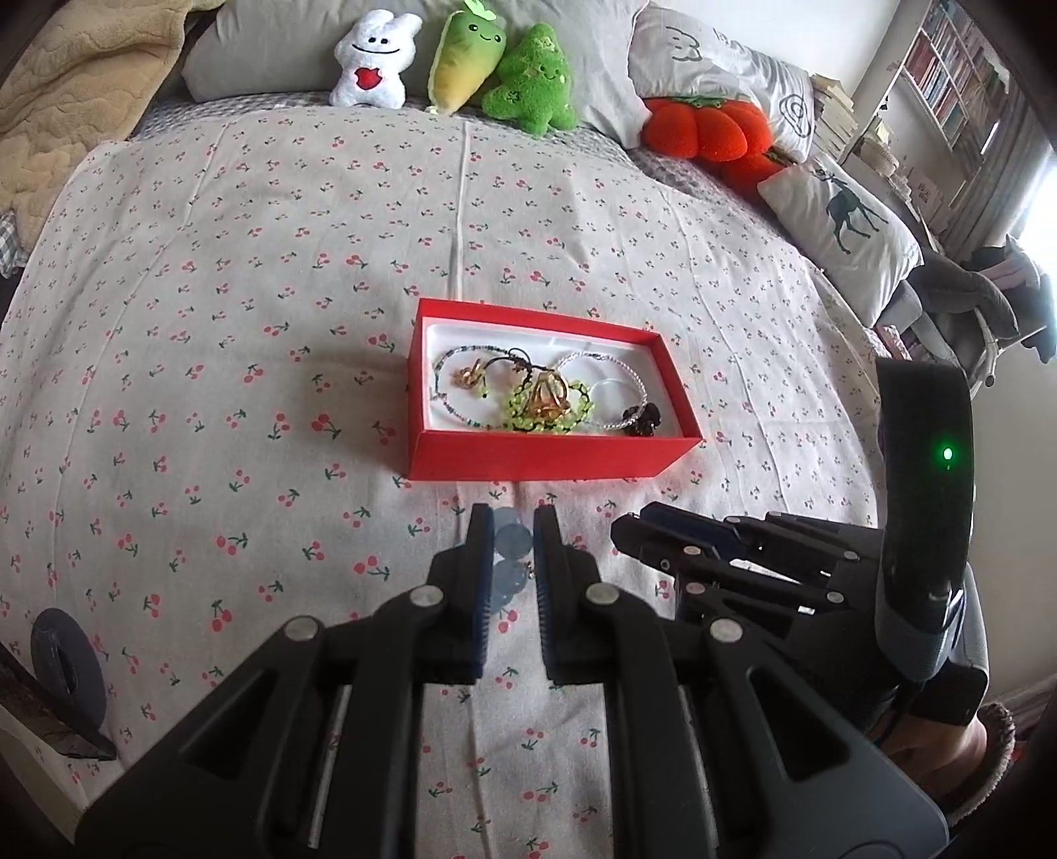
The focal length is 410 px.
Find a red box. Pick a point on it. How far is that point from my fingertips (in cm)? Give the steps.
Where the fingertips would meet: at (510, 522), depth ≈ 13.1 cm
Red box: at (442, 454), depth ≈ 20.5 cm
Forward = object depth - fingertip depth = 20.5 - 13.1 = 7.4 cm
Right of the fingertips ≈ -3.5 cm
Down from the fingertips ≈ -1.5 cm
Straight-line distance = √(forward² + right² + down²) = √(7.4² + (-3.5)² + (-1.5)²) = 8.3 cm
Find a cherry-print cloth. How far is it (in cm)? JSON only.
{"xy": [207, 332], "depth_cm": 22.5}
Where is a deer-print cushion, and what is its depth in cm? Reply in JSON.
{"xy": [801, 201], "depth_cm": 61.3}
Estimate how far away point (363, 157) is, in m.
0.343
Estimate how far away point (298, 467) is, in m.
0.205
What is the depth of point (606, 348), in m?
0.280
